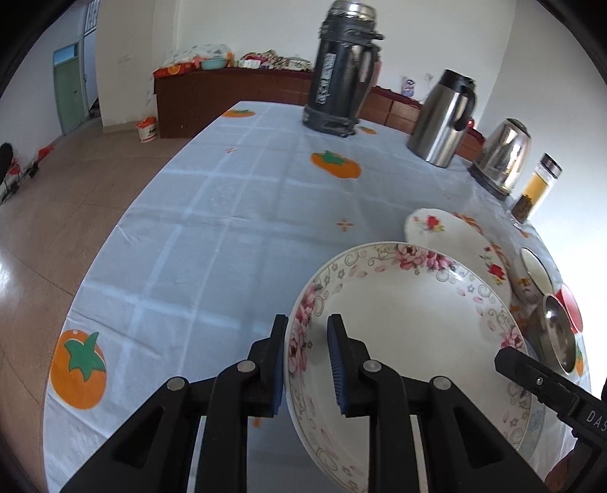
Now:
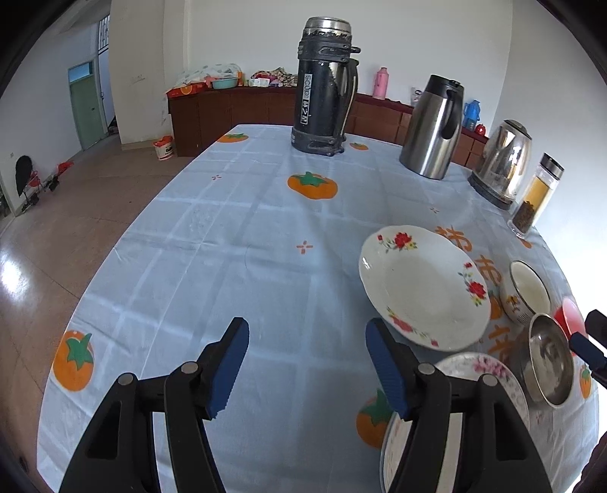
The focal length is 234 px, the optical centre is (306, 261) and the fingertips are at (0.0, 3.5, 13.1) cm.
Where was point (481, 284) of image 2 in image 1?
[499, 267]
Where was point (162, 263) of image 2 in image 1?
[184, 241]
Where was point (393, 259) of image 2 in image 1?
[428, 240]
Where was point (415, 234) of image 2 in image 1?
[443, 217]
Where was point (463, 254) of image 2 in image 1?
[483, 239]
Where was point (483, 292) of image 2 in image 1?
[502, 273]
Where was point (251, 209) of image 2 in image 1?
[280, 184]
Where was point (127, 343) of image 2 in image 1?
[151, 341]
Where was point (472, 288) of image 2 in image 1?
[492, 270]
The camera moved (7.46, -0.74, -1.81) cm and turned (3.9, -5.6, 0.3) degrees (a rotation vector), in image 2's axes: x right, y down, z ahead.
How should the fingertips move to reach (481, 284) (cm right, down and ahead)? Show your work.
Match in image 1: (499, 267)
Lens distortion: too large to triangulate
Depth by eye ≈ 23.6 cm
Right of the camera ≈ 22.4 cm
Down from the camera ≈ 3.0 cm
Offset = (right, down, depth) − fingertips = (22.4, 3.0, 23.6) − (0.0, 3.5, 13.1) = (22.4, -0.5, 10.5) cm
Between the fingers? no
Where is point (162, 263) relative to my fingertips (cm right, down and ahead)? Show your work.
Match in image 1: (184, 241)
Lens distortion: too large to triangulate
Depth by eye ≈ 25.5 cm
Right of the camera ≈ -18.2 cm
Down from the camera ≈ 0.3 cm
Offset = (right, down, depth) − fingertips = (-18.2, 0.3, 25.5) − (0.0, 3.5, 13.1) = (-18.2, -3.2, 12.4) cm
Between the fingers? no
